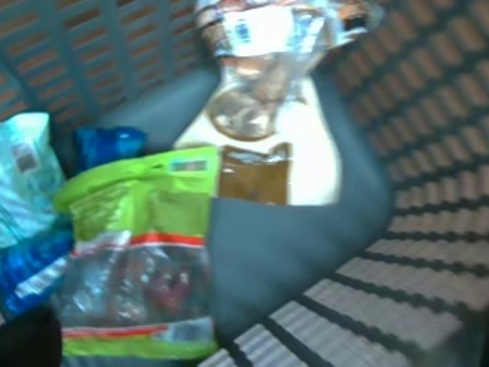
**Suppose the blue packet at pixel (23,271) gets carried past the green packet at pixel (133,300) to its far side. Would it go left or right across the image?**
right

**Suppose the green packet at pixel (133,300) is to be moved into the blue packet at pixel (23,271)'s column of the photo. Is the needed shift toward the right?**
no

